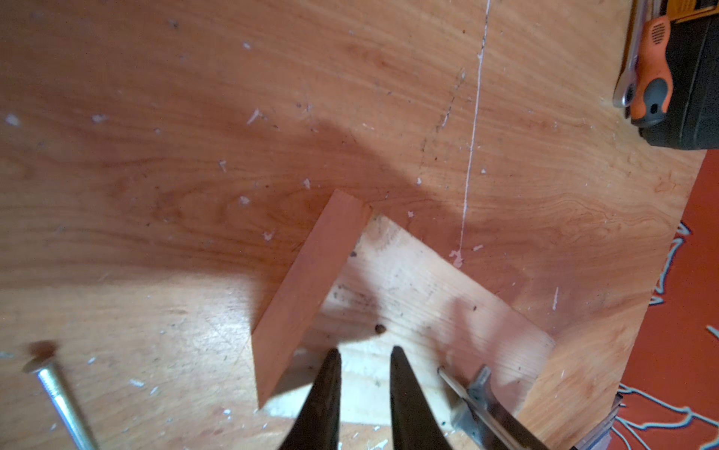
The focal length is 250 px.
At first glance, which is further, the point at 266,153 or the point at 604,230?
the point at 604,230

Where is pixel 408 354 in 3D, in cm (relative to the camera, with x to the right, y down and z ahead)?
(2.1, 5.9, 11.6)

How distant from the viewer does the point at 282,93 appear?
10.3 cm

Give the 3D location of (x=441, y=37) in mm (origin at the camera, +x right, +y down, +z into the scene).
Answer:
(41, -89, 133)

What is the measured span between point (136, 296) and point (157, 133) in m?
0.06

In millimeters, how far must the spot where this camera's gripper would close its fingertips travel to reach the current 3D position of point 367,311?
17

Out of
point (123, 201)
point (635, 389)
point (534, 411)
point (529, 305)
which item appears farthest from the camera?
point (635, 389)

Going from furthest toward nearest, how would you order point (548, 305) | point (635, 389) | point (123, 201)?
1. point (635, 389)
2. point (548, 305)
3. point (123, 201)

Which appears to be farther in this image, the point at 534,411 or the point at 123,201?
the point at 534,411

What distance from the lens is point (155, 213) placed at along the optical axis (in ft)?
0.30

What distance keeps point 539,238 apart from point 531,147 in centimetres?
8.3

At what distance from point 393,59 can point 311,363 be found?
5.13 inches

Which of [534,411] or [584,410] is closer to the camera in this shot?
[534,411]

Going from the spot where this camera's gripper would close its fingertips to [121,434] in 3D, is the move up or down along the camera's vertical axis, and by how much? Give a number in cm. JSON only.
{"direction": "down", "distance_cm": 3.3}

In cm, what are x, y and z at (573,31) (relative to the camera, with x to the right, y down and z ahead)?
(15.4, -12.8, 18.4)

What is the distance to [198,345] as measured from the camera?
0.11m

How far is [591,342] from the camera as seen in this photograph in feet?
1.19

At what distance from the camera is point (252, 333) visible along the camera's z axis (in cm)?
11.9

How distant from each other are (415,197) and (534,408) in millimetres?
339

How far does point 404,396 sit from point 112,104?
0.12m

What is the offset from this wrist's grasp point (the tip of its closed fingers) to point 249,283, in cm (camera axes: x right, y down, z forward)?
(-5.2, -2.3, 1.9)

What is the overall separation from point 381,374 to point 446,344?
3.9 centimetres

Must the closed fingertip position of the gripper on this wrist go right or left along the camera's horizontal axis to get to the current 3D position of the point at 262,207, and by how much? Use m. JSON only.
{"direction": "left", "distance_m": 0.044}

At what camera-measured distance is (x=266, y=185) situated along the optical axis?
108 millimetres

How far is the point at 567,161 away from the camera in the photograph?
0.22 meters

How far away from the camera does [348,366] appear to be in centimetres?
10.0

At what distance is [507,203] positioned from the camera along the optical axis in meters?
0.19
